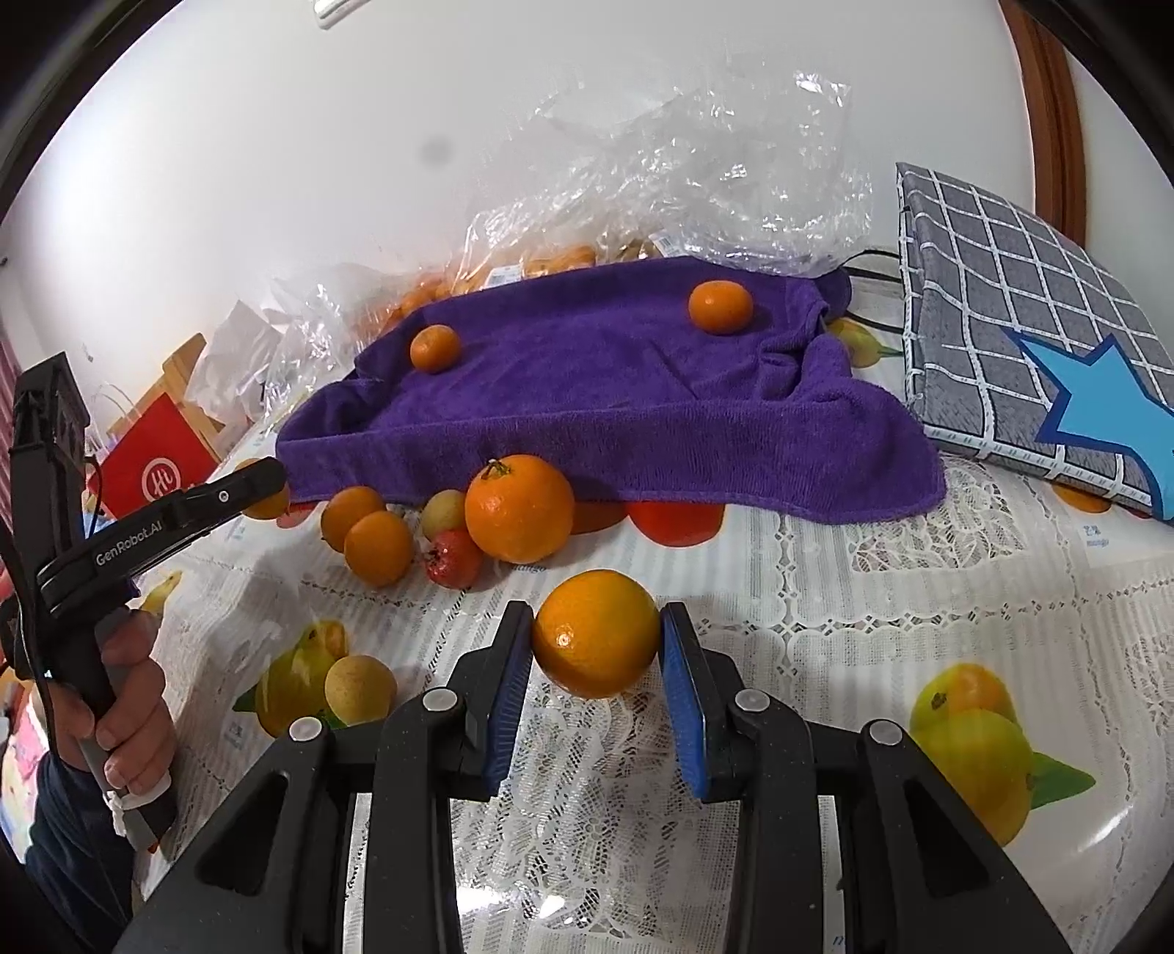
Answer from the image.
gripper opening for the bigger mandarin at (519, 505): 4.1cm
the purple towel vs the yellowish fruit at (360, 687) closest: the yellowish fruit
